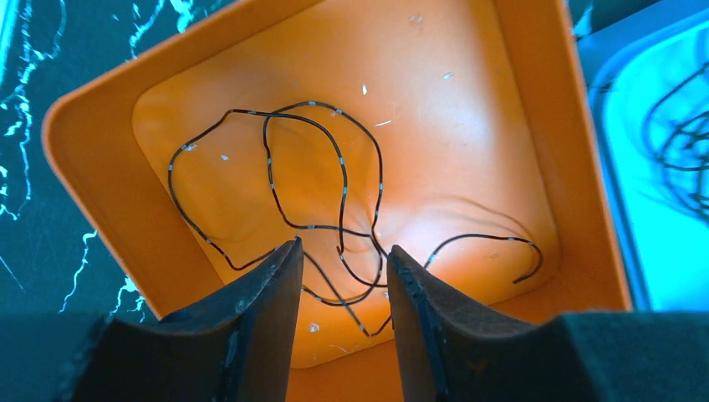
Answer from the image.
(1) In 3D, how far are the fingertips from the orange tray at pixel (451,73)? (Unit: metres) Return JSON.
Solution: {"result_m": 0.097}
